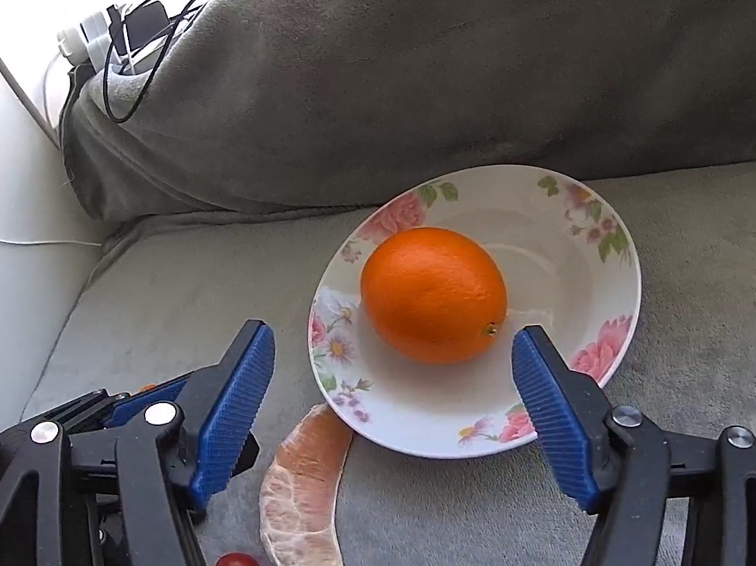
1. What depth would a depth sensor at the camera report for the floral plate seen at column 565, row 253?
approximately 21.6 centimetres
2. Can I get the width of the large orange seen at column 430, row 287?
approximately 7.0 centimetres
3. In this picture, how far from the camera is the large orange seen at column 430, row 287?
approximately 18.4 centimetres
